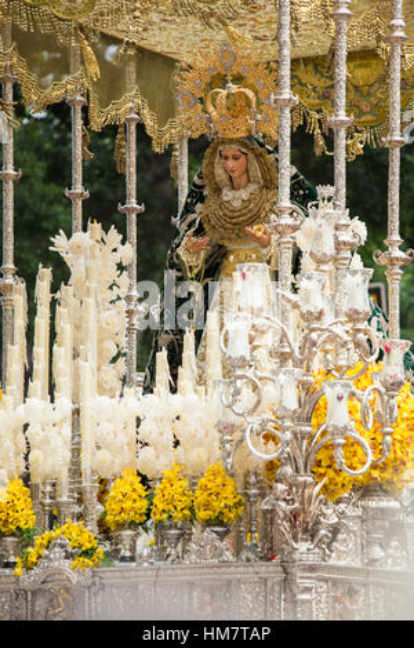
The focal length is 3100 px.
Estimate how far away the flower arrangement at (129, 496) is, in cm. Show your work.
Endpoints: (127, 469), (126, 528)
True size: about 26.0 cm
Size in pixels = sqrt((127 - 126)^2 + (528 - 469)^2) = 59 px
Depth = focal length * true size / size in pixels = 3100 * 26.0 / 59 = 1366.1 cm
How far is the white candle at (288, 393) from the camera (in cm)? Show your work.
Endpoints: (288, 370), (289, 412)
True size: about 17.2 cm
Size in pixels = sqrt((289 - 288)^2 + (412 - 370)^2) = 42 px
Depth = focal length * true size / size in pixels = 3100 * 17.2 / 42 = 1269.5 cm
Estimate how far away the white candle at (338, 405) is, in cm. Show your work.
Endpoints: (337, 382), (337, 428)
True size: about 18.5 cm
Size in pixels = 428 - 382 = 46 px
Depth = focal length * true size / size in pixels = 3100 * 18.5 / 46 = 1246.7 cm
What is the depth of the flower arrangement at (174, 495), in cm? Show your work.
Endpoints: (176, 465), (176, 526)
True size: about 26.2 cm
Size in pixels = 526 - 465 = 61 px
Depth = focal length * true size / size in pixels = 3100 * 26.2 / 61 = 1331.5 cm
